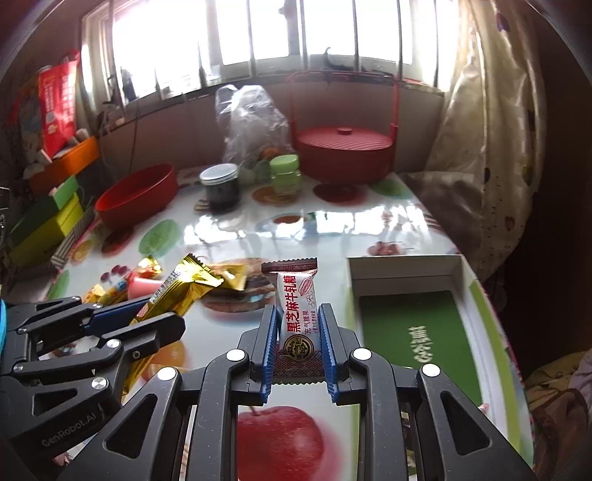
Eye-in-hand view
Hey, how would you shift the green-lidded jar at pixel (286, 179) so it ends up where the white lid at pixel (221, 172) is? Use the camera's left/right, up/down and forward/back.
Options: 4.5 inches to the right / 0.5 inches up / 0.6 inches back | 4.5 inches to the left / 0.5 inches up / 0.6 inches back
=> 4.5 inches to the left / 0.5 inches up / 0.6 inches back
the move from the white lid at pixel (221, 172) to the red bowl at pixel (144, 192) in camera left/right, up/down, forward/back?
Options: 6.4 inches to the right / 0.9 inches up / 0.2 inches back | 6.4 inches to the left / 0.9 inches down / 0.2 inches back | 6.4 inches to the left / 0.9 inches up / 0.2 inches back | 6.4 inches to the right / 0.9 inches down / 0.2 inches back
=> 6.4 inches to the left / 0.9 inches down / 0.2 inches back
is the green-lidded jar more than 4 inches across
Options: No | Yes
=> No
